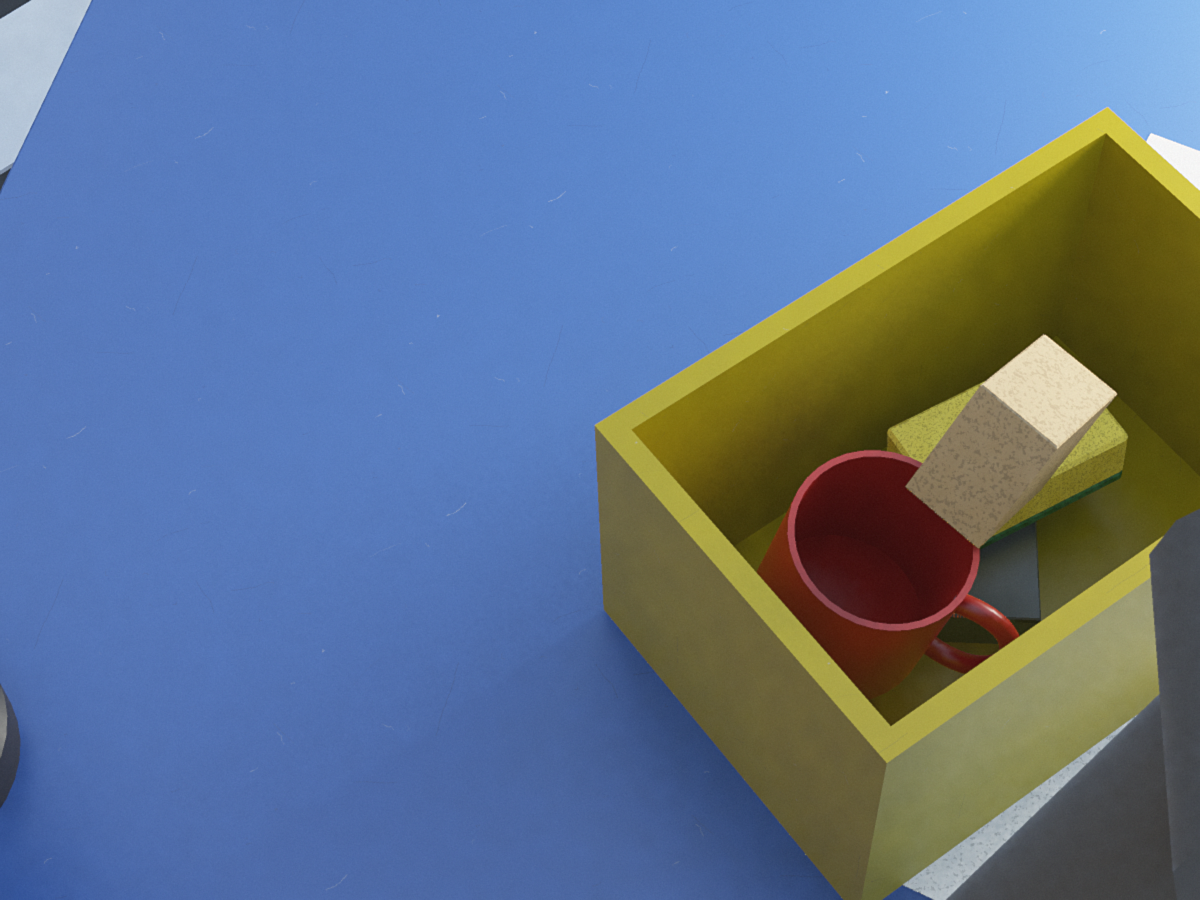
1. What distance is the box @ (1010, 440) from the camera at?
Estimated at 1.008 m.
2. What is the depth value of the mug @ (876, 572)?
Approximately 1.136 m.
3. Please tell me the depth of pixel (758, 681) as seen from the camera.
1.026 m, roughly.
